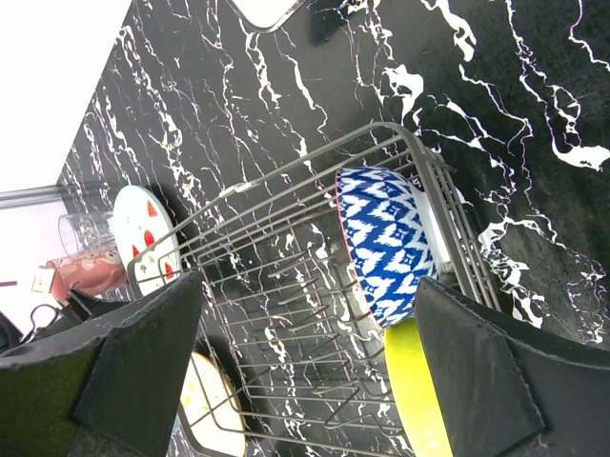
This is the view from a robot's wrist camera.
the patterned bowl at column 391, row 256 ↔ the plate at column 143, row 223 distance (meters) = 0.542
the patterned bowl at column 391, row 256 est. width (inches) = 1.8
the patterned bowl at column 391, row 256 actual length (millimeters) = 97
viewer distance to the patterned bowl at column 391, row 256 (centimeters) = 21.0
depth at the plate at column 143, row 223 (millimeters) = 639
